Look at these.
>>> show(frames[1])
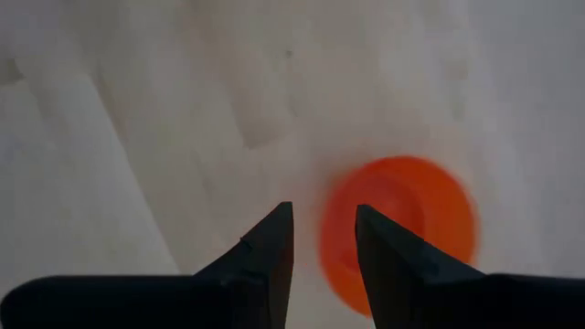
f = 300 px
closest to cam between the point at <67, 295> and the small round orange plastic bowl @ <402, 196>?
point at <67, 295>
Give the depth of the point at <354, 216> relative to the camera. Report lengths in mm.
252
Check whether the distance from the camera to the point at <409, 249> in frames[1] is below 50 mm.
No.
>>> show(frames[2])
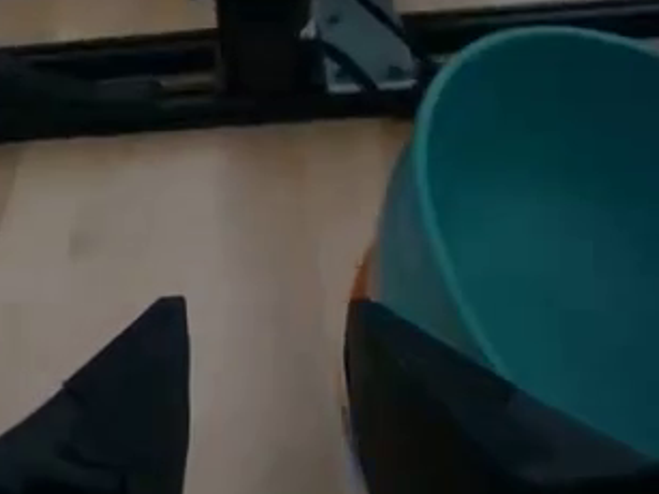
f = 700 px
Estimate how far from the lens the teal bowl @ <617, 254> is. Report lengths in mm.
237
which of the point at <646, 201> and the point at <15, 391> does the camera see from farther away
point at <15, 391>
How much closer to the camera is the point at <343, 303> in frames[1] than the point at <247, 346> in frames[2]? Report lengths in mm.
74
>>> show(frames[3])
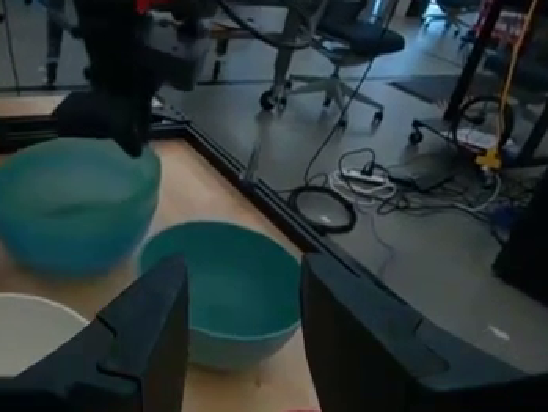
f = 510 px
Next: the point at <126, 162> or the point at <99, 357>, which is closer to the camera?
point at <99, 357>
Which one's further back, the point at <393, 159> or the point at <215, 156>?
point at <393, 159>
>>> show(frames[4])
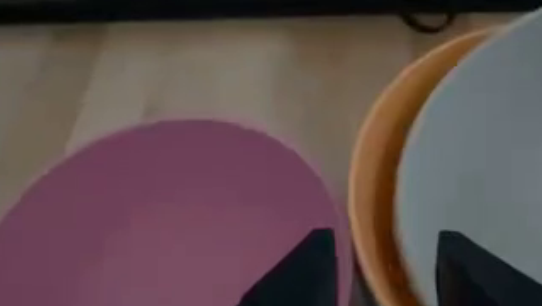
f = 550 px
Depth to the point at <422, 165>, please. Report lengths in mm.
196
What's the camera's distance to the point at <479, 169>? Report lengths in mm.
200
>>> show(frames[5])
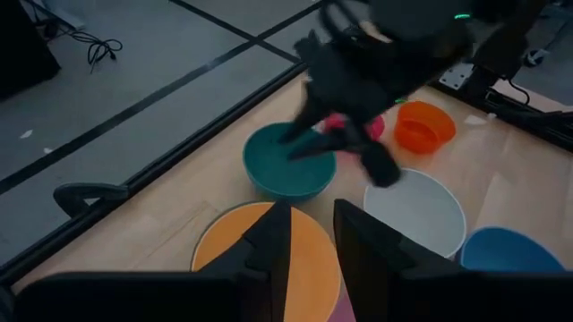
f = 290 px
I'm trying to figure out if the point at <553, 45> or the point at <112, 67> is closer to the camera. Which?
point at <112, 67>
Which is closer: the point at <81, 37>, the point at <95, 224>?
point at <95, 224>
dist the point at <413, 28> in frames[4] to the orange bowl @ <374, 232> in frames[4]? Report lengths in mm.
229
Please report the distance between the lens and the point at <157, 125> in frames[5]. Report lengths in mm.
1544
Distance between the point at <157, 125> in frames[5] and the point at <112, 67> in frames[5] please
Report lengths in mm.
629
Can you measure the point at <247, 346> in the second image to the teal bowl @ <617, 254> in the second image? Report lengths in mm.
163
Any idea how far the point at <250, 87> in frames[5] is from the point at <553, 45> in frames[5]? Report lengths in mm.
2496
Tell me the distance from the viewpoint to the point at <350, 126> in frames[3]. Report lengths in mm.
3213
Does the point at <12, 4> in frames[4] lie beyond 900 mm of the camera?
No.
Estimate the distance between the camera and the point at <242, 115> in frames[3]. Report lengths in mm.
3052
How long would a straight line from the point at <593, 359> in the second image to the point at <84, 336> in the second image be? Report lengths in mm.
221
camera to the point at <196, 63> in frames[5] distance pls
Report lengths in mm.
1899
